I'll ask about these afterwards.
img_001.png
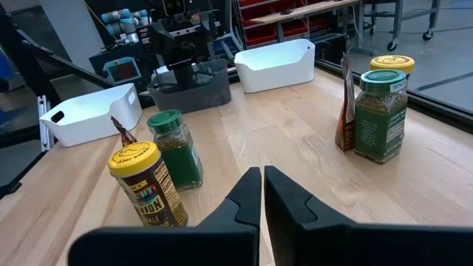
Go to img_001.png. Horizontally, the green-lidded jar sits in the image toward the right.
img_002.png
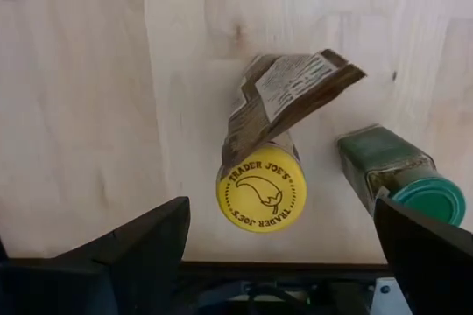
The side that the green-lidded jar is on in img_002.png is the right.
